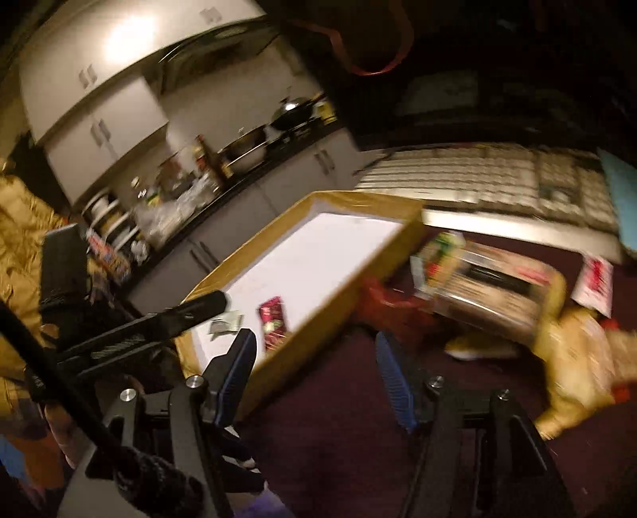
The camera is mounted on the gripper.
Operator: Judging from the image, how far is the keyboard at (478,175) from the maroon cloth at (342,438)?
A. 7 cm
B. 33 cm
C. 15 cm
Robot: B. 33 cm
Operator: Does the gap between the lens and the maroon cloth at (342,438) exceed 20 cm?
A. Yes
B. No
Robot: B. No
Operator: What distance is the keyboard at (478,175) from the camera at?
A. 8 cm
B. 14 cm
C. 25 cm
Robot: C. 25 cm
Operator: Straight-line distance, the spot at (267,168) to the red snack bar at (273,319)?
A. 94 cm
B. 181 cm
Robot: A. 94 cm
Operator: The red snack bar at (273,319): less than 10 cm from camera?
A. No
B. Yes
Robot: A. No
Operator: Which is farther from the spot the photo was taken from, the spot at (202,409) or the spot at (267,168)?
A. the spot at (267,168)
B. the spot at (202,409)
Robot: A. the spot at (267,168)
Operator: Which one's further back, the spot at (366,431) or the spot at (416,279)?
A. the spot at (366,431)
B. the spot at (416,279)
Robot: B. the spot at (416,279)
